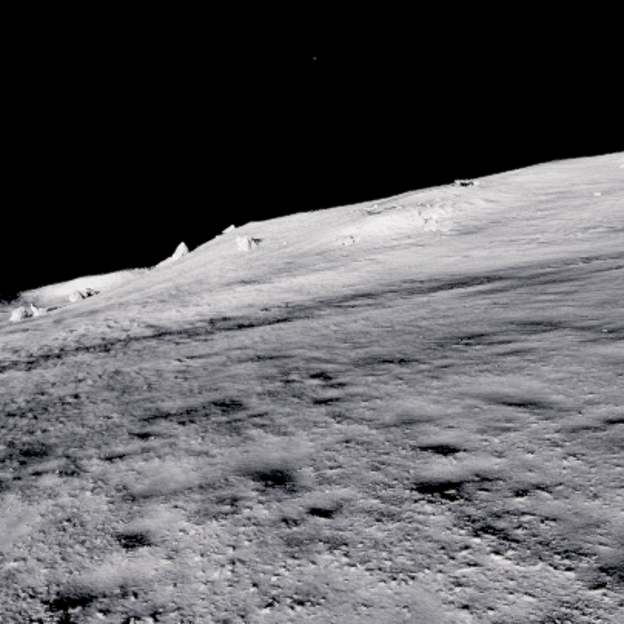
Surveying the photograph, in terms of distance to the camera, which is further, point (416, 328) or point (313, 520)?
point (416, 328)

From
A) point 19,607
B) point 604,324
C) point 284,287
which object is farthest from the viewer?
point 284,287

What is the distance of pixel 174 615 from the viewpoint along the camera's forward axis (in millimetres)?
4531

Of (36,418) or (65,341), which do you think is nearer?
(36,418)

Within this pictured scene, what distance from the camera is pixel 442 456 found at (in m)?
6.82

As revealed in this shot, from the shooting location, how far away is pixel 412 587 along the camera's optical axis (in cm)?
447

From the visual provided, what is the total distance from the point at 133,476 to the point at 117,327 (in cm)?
2985

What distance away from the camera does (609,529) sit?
192 inches

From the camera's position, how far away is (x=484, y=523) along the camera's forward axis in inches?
206

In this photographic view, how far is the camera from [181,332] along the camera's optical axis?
26.7 metres

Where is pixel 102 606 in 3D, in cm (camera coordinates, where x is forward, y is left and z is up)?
(480, 206, -285)

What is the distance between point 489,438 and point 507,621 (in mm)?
3353

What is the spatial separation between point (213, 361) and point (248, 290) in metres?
23.9

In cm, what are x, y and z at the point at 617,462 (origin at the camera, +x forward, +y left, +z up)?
(600, -333, -165)

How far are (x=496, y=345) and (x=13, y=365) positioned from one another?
25152mm

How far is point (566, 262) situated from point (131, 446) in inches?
878

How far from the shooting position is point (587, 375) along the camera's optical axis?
353 inches

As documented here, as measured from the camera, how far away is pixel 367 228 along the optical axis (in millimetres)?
52311

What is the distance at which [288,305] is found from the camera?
1150 inches

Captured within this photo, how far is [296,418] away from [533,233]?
3385cm

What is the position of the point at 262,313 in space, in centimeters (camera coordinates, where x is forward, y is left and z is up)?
(2804, 292, -5)

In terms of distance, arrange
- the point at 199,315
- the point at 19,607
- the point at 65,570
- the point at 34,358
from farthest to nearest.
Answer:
the point at 199,315
the point at 34,358
the point at 65,570
the point at 19,607

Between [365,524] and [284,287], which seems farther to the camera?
[284,287]
